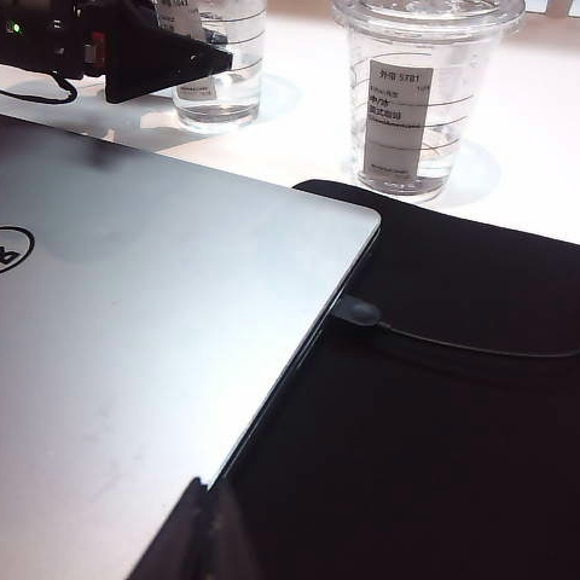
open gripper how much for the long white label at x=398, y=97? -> ~30 mm
